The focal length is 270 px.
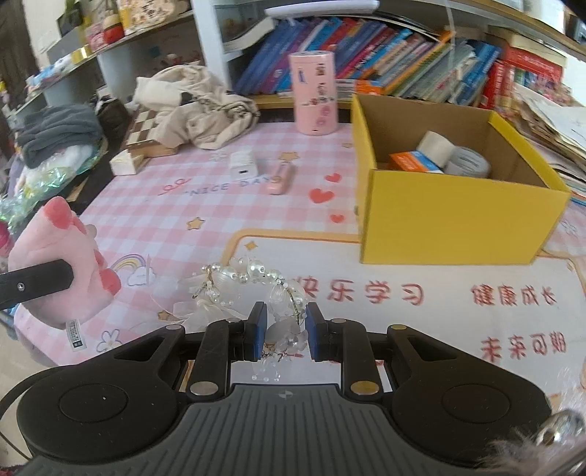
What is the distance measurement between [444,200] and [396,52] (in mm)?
473

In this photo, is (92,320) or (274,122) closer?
(92,320)

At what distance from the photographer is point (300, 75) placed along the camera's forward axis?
0.422 meters

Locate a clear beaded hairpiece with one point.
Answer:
(253, 289)

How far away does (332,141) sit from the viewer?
485 millimetres

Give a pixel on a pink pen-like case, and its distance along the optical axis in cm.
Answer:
(280,179), 38.3 cm

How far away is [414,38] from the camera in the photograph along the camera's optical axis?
425 mm

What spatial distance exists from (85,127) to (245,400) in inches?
26.57

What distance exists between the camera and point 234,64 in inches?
21.61

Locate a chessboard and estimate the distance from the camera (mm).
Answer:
(141, 128), 523 mm

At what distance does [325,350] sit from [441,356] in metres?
0.041

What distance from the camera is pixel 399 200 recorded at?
0.217 metres

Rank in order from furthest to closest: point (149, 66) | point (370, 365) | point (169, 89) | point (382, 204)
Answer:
point (149, 66) > point (169, 89) > point (382, 204) > point (370, 365)

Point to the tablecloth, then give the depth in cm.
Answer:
(165,220), 38.5 cm

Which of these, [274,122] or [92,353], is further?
[274,122]

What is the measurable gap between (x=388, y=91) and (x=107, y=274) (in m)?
0.630

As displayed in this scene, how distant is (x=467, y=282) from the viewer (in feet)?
0.821

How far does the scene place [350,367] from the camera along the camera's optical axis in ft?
0.212

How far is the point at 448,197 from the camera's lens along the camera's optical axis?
20.3cm

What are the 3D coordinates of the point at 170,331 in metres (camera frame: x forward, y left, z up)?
(0.083, 0.038, -0.029)

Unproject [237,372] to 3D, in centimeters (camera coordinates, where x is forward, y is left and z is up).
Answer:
(20.2, 3.8, -10.4)
